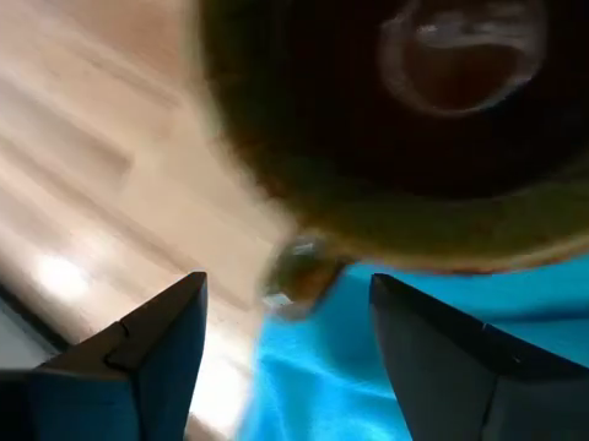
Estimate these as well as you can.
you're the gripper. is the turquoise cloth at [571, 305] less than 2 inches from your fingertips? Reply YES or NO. NO
